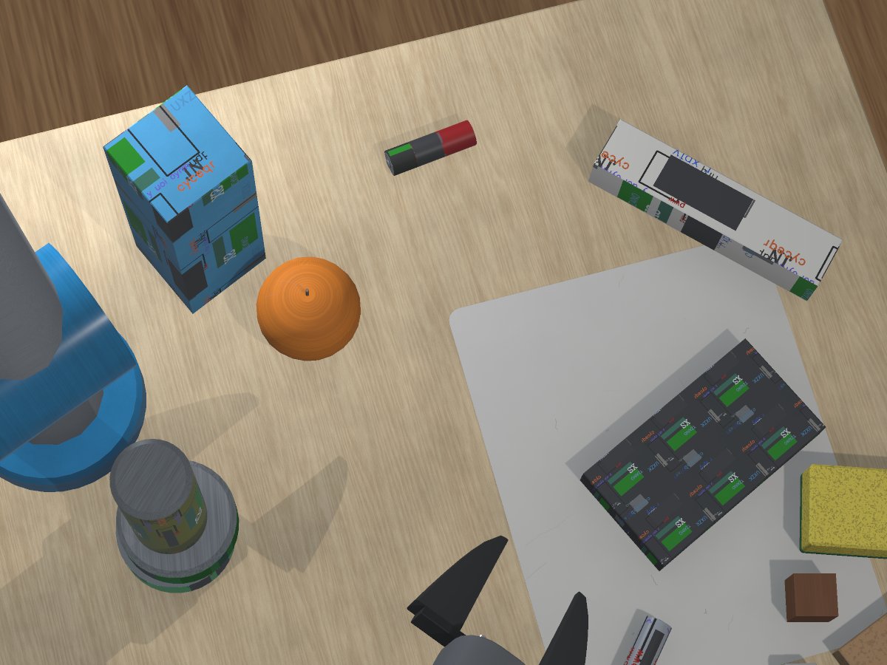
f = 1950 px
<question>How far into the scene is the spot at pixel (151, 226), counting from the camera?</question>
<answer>1.4 meters</answer>
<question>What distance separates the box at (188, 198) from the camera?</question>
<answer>1.3 meters</answer>
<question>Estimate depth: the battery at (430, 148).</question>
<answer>1.5 meters</answer>
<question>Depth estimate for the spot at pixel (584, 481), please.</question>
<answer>1.5 meters</answer>
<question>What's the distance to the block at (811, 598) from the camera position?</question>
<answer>1.4 meters</answer>
